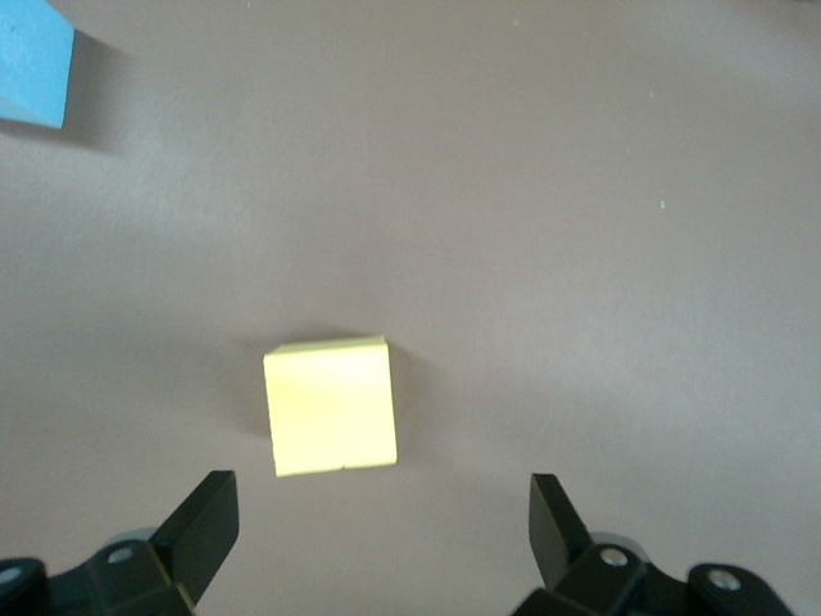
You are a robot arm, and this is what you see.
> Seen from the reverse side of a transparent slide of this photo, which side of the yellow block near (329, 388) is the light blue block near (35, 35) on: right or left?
right
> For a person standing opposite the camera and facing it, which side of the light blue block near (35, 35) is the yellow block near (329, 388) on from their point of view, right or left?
left
